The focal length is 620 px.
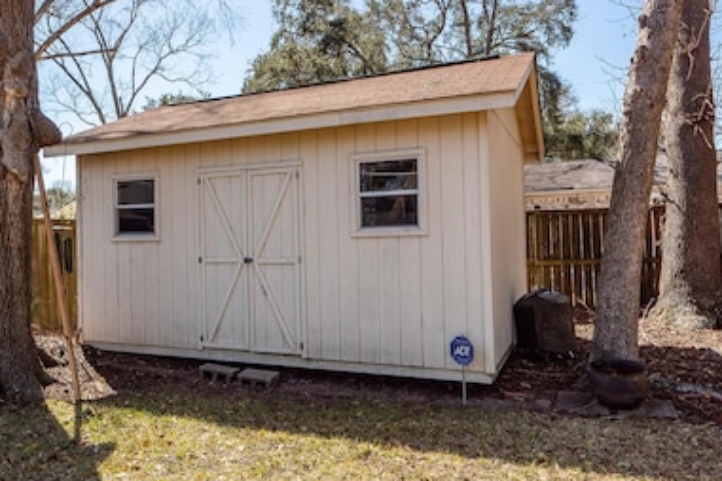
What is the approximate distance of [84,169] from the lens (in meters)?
6.67

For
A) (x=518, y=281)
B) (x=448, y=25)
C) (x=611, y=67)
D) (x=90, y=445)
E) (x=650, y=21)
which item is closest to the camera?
(x=90, y=445)

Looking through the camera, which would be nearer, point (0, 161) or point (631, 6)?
point (0, 161)

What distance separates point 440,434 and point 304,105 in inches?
130

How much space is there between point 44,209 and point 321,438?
118 inches

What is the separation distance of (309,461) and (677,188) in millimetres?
6578

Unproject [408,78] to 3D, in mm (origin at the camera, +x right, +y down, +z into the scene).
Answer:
(477, -1713, 6539)

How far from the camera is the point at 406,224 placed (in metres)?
5.49

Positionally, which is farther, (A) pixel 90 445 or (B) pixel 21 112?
(B) pixel 21 112

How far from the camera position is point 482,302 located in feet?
17.2

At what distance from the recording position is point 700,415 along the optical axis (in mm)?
5003

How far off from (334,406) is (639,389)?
228cm

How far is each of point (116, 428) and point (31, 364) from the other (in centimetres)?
127

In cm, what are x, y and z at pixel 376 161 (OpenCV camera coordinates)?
(12, -71, 555)

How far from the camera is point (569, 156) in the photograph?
19386 mm

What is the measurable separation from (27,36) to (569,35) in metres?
16.6

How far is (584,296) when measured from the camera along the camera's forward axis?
9.74m

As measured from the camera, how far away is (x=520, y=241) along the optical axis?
27.0ft

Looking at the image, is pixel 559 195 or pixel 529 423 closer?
pixel 529 423

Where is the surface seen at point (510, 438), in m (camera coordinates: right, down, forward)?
(0.97, 1.31, 4.43)

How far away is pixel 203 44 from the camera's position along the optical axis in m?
21.2

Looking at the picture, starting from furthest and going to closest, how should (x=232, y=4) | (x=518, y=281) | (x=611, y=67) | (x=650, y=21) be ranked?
(x=232, y=4), (x=611, y=67), (x=518, y=281), (x=650, y=21)

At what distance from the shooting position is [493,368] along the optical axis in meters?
5.33
